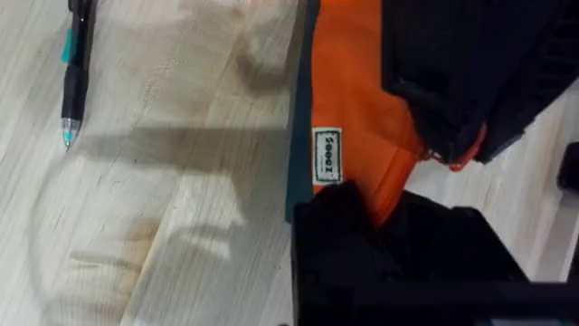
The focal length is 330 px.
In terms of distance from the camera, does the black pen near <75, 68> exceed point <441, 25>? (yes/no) Yes.
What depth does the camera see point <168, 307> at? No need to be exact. Roughly 23 centimeters.
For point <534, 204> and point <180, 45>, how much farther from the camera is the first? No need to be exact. Roughly 6 centimeters.
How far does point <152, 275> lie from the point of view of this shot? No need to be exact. Roughly 23 centimeters.
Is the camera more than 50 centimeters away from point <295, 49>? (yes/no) No.
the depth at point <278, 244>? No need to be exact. Roughly 25 centimeters.
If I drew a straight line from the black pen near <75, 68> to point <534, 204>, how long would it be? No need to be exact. Roughly 39 centimeters.
